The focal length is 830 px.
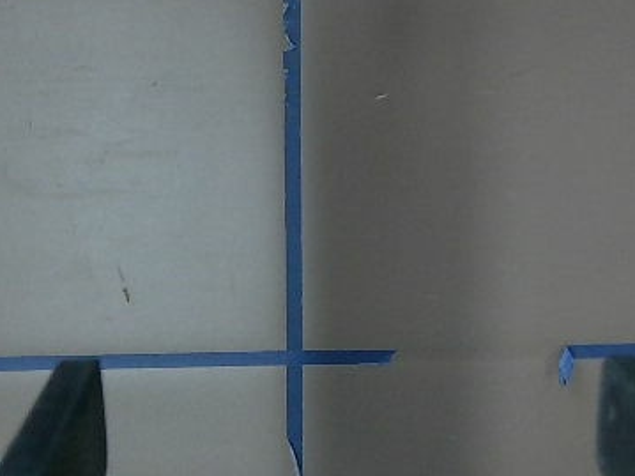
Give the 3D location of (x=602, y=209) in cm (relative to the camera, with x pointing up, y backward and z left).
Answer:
(1.7, -49.6, -16.9)

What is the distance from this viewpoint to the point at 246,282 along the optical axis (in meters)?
0.50

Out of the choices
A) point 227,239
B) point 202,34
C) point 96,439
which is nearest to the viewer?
point 96,439

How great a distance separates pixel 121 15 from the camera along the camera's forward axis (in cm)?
44.1

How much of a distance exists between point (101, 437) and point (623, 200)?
416mm

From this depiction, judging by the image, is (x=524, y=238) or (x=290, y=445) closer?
(x=524, y=238)

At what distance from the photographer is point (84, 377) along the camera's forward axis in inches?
5.30

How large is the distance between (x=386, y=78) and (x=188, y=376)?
0.720 ft

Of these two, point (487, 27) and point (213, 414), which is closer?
point (487, 27)

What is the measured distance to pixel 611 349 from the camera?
0.53 metres

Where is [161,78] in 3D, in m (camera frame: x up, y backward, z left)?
(0.089, -0.454, 0.087)

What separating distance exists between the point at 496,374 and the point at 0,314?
1.009ft

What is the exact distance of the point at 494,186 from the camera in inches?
19.22

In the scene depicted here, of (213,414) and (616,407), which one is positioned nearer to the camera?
(616,407)

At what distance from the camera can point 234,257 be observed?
1.619 feet

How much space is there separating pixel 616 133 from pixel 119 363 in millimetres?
328

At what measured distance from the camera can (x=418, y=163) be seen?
48.1cm

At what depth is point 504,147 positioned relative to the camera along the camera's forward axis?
1.576ft

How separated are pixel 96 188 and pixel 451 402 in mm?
258

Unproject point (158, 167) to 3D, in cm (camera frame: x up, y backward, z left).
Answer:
(4.1, -47.1, 9.1)

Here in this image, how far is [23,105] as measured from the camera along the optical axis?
0.46m

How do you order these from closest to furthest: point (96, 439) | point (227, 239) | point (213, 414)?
point (96, 439)
point (227, 239)
point (213, 414)

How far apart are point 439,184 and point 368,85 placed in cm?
7.3
